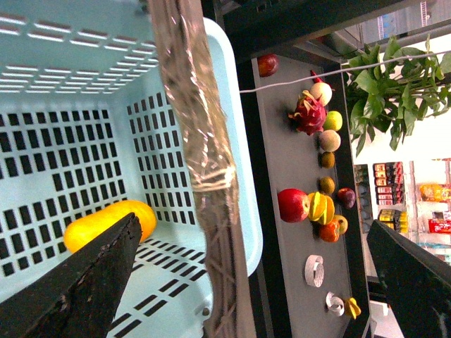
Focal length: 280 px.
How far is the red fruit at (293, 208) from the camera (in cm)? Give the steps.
Real span: about 9.3 cm
Opposite edges: (293, 189), (293, 222)
Span in the image = 222 - 189 = 33 px
Distance = focal length * real span / span in the image = 280 * 9.3 / 33 = 78.9 cm
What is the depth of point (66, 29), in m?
0.21
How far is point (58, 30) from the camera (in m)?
0.21
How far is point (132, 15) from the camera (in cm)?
22.0
